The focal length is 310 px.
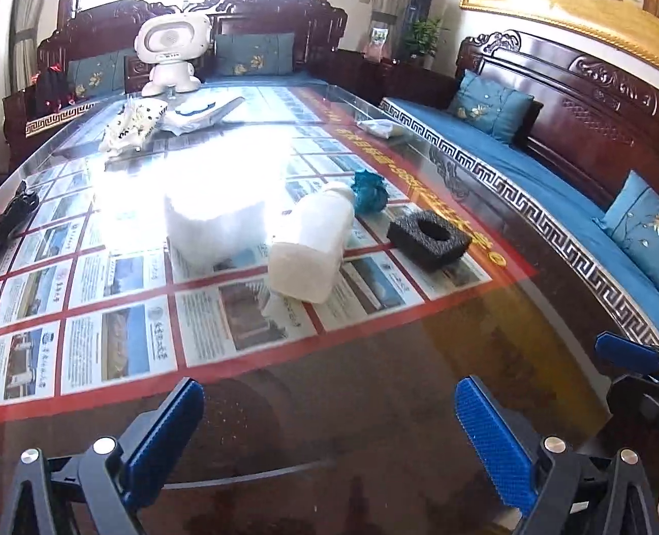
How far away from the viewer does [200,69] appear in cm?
150.6

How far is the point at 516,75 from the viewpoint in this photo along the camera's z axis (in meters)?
1.252

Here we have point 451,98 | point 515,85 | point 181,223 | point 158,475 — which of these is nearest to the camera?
point 158,475

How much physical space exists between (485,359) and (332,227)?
167mm

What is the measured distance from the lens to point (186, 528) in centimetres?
11.0

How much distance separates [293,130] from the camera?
0.580 metres

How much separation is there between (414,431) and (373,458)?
0.034 metres

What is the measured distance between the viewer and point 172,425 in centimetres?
8.0

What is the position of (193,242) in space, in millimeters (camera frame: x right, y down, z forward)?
(-107, -21, 231)

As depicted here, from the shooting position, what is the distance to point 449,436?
0.177 meters

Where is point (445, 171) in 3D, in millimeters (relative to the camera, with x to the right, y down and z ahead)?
(217, -185, 544)

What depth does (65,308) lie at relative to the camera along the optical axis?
195mm

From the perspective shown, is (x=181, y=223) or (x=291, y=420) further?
(x=181, y=223)

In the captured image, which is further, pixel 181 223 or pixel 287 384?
pixel 181 223

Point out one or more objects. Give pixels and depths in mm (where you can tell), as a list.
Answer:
- spotted bag (133, 124): 427 mm
- glass table (380, 370)
- blue-cushioned wooden sofa (558, 177): 1141 mm
- crumpled teal wrapper (370, 191): 341 mm
- white plastic bottle (311, 245): 216 mm
- white foam block (212, 223): 233 mm

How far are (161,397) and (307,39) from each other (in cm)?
230.3

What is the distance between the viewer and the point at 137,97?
0.814 metres

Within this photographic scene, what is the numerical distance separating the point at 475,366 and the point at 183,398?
217mm
